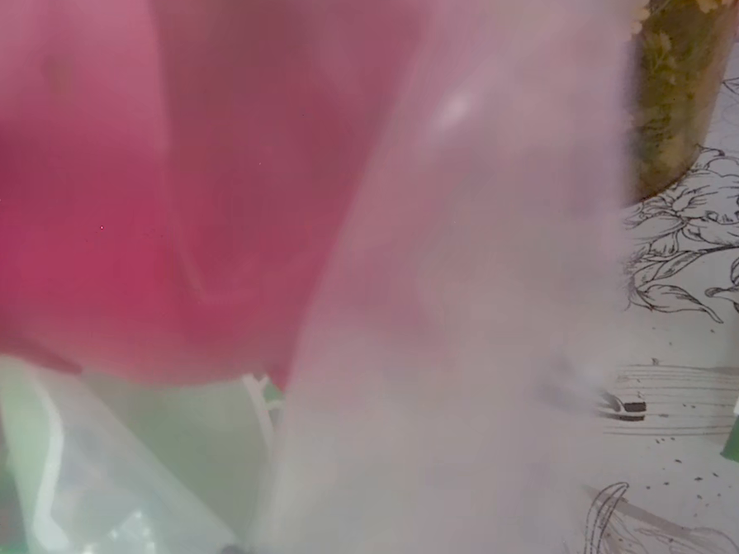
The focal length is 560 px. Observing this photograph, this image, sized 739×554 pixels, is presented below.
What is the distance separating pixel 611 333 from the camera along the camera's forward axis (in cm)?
33.3

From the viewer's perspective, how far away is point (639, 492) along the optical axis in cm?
28.4

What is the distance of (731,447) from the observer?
10.68 inches

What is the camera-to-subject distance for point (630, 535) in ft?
0.902

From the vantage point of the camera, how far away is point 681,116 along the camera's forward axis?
13.59 inches

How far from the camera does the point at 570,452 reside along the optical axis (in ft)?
0.986

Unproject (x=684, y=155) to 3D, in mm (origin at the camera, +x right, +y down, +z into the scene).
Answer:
(176, -66, 371)

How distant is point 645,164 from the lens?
357 mm

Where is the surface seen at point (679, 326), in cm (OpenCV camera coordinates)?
(15.2, 2.3, 32.7)

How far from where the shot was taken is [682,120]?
348 millimetres

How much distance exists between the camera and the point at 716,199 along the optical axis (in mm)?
368
